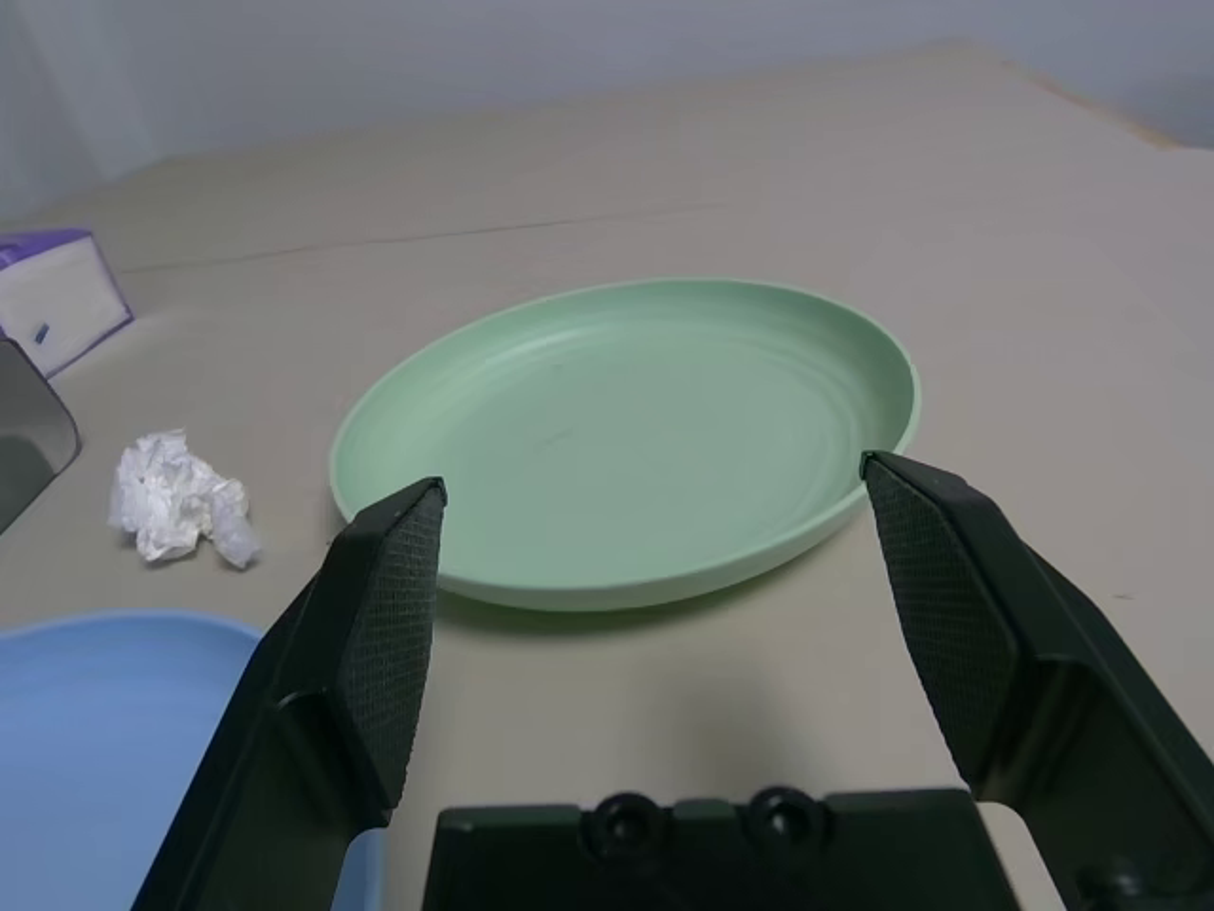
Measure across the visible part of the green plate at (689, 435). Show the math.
Physical span ≈ 18.1 cm
Opposite edges: (331, 487), (919, 403)
Span in pixels = √((919 − 331)² + (487 − 403)²) = 594 px
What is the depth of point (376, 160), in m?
0.81
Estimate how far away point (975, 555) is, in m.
0.09
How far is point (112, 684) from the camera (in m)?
0.21
